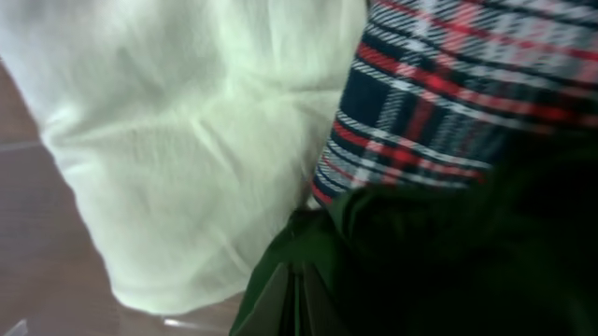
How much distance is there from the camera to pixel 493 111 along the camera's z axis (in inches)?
4.08

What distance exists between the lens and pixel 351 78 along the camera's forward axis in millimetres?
126

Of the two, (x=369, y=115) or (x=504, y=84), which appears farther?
(x=369, y=115)

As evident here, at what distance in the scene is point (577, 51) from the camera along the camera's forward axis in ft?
0.289

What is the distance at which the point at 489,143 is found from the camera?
0.364 feet

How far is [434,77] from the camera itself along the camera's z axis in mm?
106

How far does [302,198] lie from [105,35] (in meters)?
0.116

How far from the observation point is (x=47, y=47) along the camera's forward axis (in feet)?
0.404

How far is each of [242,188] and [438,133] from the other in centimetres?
9.4

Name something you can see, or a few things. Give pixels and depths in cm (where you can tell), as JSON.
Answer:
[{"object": "white cloth", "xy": [188, 140], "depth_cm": 14.6}, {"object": "plaid", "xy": [448, 93], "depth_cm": 10.7}, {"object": "green cloth", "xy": [448, 252]}]

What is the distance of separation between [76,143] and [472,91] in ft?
0.540

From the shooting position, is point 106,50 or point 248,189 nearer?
point 106,50

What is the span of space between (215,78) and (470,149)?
11.5 cm

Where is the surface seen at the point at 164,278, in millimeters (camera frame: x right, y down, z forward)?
(-68, 55, 151)

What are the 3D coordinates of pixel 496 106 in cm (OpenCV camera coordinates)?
(6.7, -2.1, 10.3)

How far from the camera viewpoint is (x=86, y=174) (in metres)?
0.139

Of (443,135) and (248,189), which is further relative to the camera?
(248,189)

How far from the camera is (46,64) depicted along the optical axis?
125 mm
